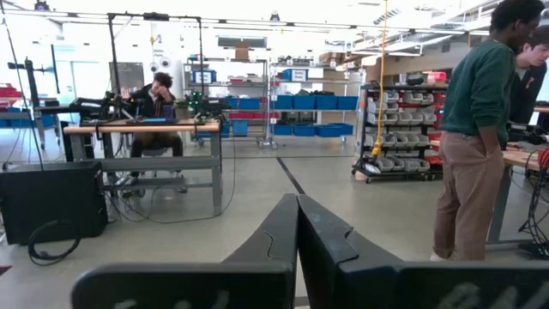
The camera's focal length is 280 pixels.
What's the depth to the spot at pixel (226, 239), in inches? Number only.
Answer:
87.3
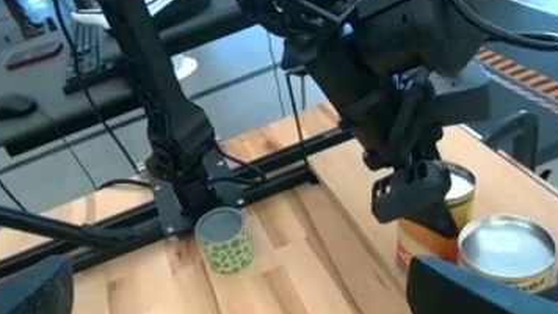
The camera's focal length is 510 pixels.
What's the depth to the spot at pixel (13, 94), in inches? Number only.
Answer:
40.6
